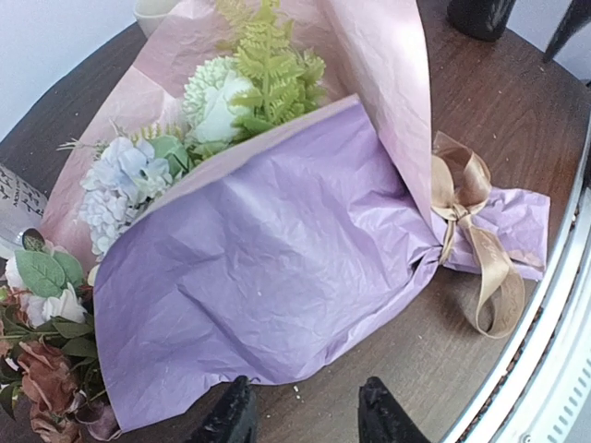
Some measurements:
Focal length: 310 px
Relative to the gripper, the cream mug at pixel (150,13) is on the left.
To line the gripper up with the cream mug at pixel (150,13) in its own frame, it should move 132 millimetres left and 174 millimetres up.
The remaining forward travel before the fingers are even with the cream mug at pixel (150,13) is 192 millimetres.
